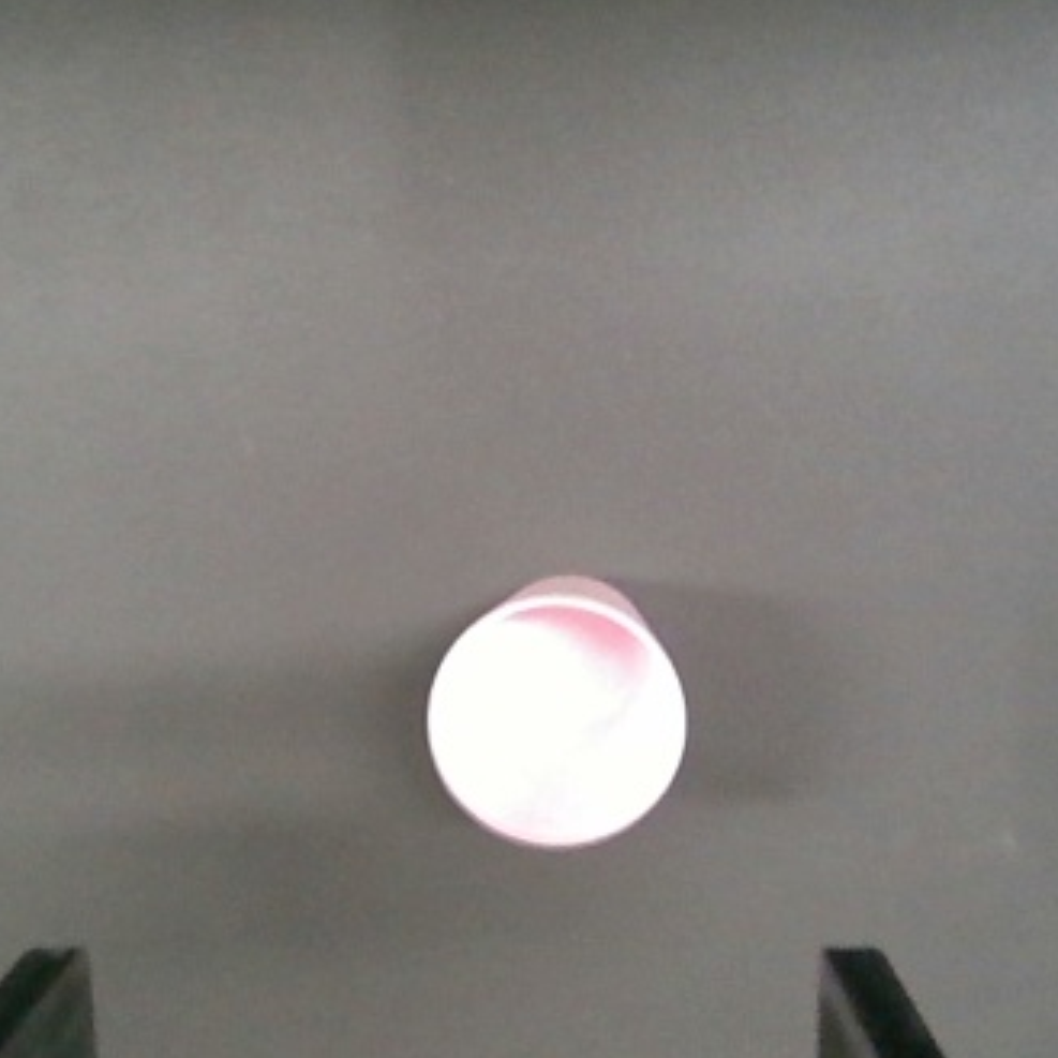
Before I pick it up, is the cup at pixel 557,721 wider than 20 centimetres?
No
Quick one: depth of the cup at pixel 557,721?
It's about 36.9 centimetres away.
